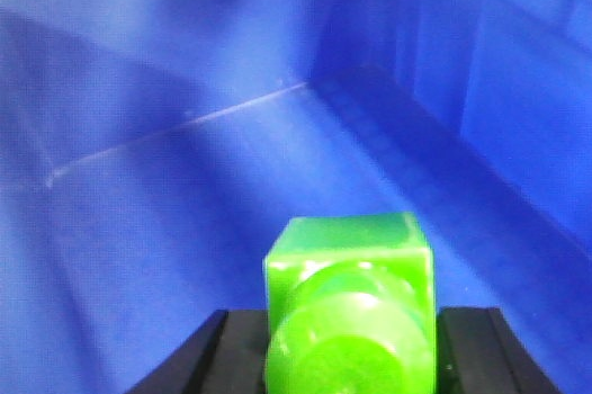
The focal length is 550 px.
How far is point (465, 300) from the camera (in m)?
0.345
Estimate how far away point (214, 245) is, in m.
0.377
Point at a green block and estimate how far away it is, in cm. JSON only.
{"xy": [351, 290], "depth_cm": 9.3}
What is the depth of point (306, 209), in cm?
39.6
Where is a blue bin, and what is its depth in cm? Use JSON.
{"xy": [200, 95], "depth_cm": 44.8}
